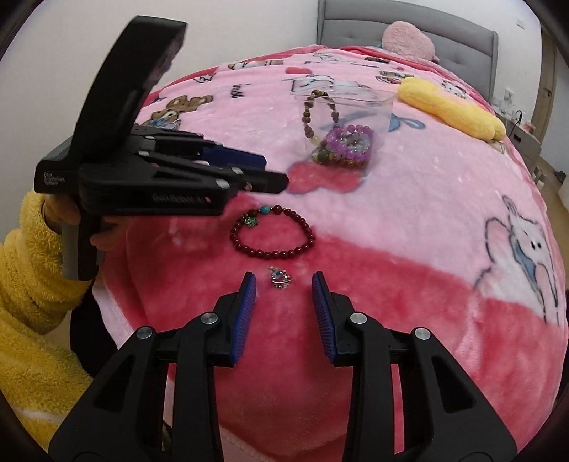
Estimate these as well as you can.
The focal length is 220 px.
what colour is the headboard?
The headboard is grey.

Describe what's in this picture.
A bed with a patterned cover has a beaded bracelet, a small silvery piece and a clear container of beaded items on it, with black gripper jaws in front and a hand in a fuzzy sleeve holding a black device at the left.

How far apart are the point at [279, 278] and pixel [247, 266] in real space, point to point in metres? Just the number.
0.024

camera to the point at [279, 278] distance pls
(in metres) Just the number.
0.131

